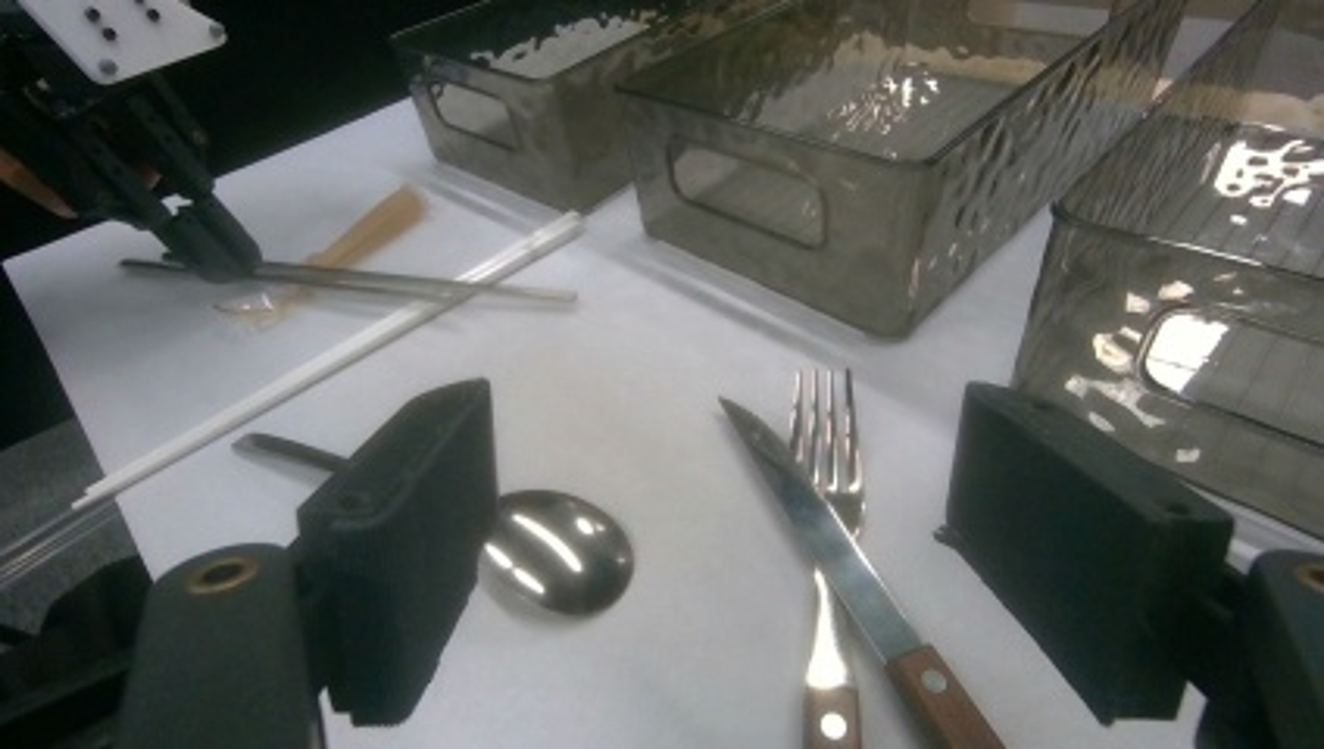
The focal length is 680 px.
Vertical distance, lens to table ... 19cm
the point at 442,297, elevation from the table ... 0cm
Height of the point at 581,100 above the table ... 6cm
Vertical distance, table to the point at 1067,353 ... 3cm
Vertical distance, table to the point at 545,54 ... 3cm
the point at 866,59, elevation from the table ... 2cm
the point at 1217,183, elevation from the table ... 0cm
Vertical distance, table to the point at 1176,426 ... 2cm
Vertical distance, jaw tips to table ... 10cm
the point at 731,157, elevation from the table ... 6cm
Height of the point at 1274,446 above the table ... 3cm
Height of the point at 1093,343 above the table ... 4cm
